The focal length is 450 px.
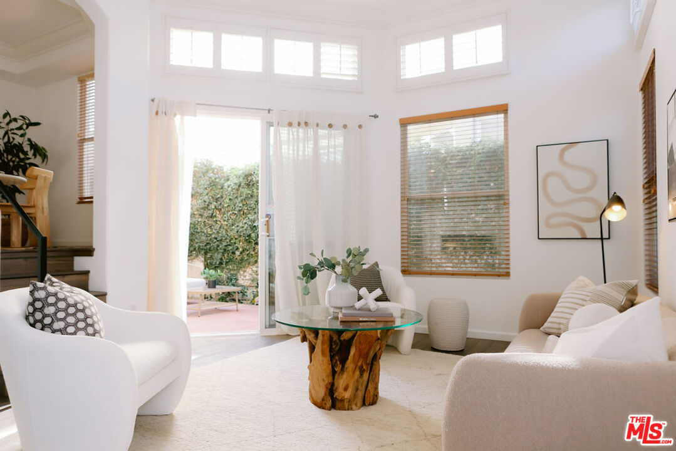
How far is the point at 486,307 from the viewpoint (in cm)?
458

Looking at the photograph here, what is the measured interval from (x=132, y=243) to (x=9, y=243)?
6.51 ft

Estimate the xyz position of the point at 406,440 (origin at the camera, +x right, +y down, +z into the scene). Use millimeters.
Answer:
(338, 1065, 2238)

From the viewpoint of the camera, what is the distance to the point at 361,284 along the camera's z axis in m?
4.17

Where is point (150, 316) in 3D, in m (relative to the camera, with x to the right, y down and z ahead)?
(-1.09, 0.53, 2.63)

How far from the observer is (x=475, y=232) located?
464 cm

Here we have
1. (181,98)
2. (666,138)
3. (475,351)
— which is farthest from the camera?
(181,98)

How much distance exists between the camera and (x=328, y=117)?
492 centimetres

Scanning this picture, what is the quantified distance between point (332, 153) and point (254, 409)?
2959 mm

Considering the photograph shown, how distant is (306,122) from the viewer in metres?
4.88

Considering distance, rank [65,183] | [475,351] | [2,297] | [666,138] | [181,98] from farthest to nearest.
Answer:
1. [65,183]
2. [181,98]
3. [475,351]
4. [666,138]
5. [2,297]

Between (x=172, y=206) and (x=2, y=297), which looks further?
(x=172, y=206)

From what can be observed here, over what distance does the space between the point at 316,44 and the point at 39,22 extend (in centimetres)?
317

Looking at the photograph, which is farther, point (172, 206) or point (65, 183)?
point (65, 183)

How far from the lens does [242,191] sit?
26.9ft

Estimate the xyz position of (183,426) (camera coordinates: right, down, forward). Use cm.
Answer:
(-82, 108, 242)

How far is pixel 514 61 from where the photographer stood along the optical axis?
450 centimetres

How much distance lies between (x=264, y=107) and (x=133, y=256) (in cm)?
201

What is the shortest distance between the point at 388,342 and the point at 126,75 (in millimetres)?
3511

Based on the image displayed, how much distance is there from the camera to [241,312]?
6883 millimetres

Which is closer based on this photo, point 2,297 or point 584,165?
point 2,297

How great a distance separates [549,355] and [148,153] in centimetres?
411

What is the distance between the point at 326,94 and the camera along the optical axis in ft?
16.5
